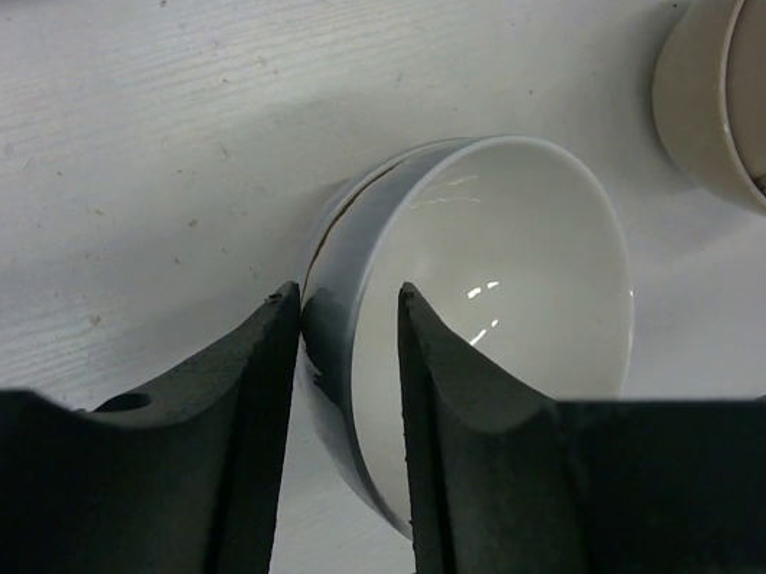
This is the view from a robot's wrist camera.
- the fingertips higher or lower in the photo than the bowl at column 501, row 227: Lower.
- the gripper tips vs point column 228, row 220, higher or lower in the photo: Lower.
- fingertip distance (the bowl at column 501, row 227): 0.083 meters.
